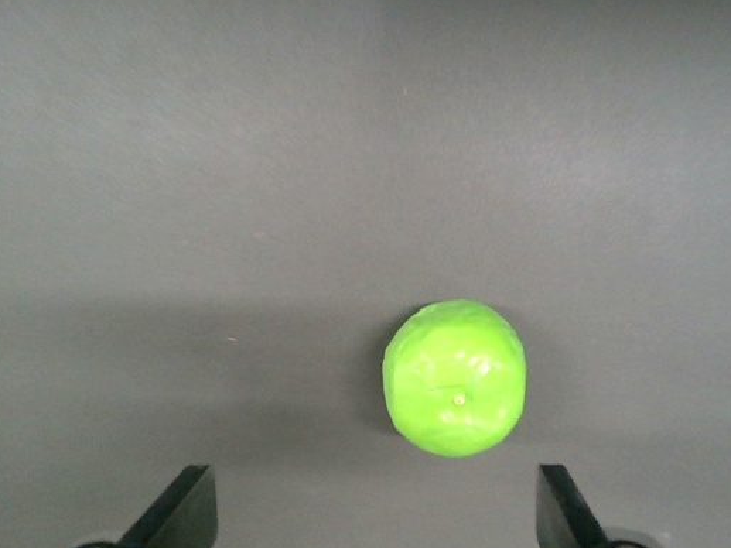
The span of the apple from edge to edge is 7 centimetres.
